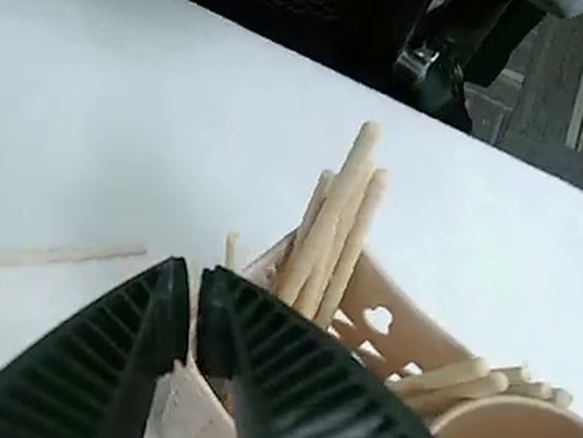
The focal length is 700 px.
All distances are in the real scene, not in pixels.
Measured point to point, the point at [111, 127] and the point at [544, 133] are 1065 mm apart.
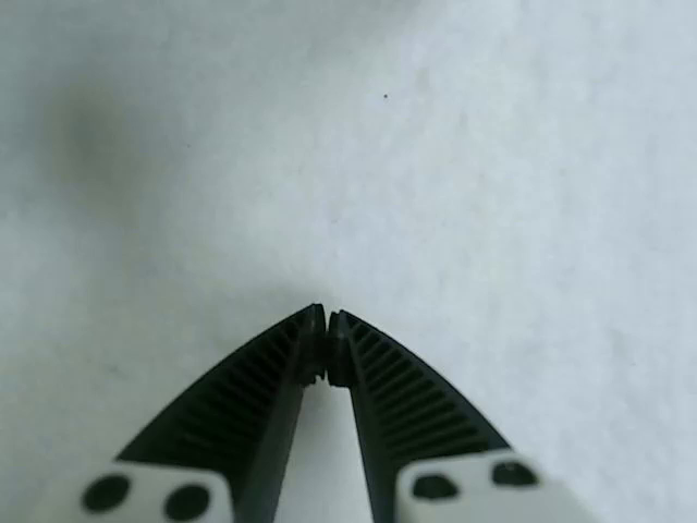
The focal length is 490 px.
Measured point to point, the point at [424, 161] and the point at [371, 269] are 35 mm apart.
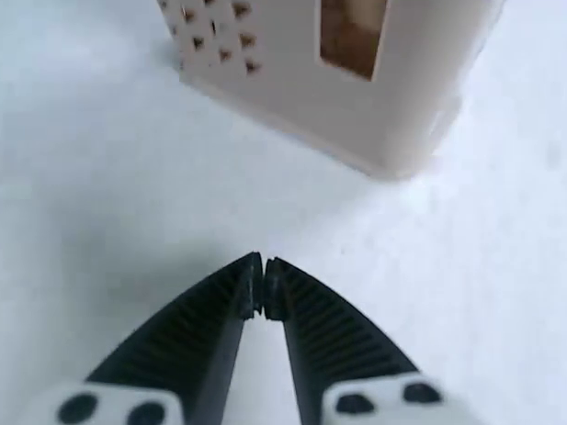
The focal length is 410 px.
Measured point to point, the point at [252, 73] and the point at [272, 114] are 26 mm apart.
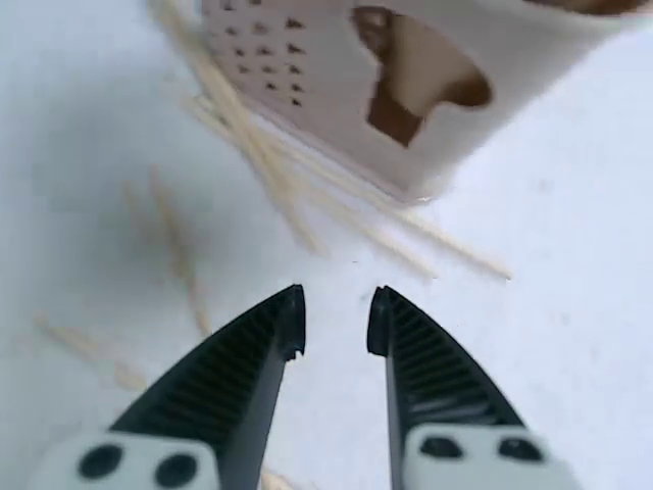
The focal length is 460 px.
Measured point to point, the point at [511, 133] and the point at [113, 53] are 230 mm apart.
